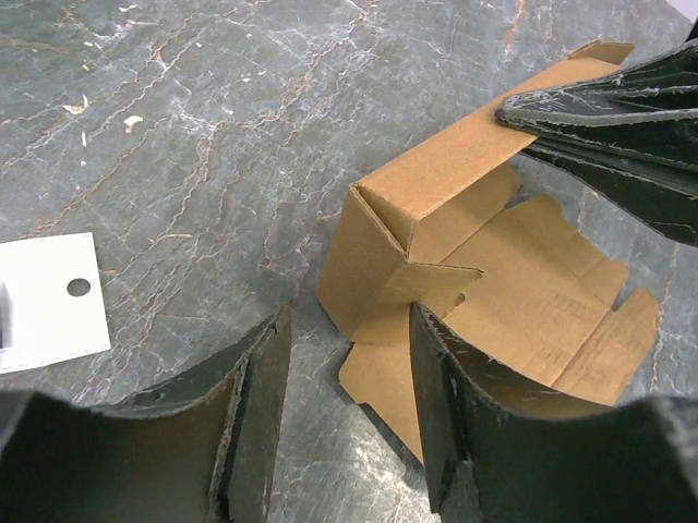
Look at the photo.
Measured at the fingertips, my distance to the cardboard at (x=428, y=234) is 9.1 centimetres.
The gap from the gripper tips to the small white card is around 11.1 centimetres.
